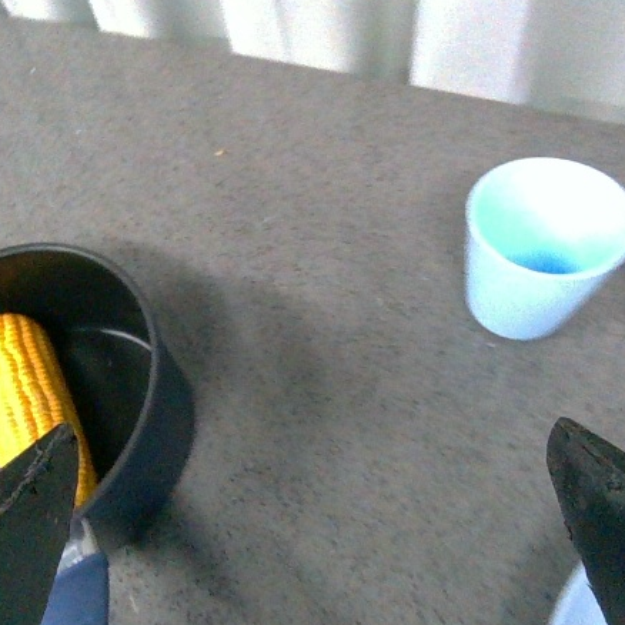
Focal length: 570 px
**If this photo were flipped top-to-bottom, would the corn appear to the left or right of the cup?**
left

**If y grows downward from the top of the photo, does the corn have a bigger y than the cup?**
yes

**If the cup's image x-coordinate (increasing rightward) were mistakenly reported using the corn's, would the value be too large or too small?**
too small

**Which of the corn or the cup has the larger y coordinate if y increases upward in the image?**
the cup

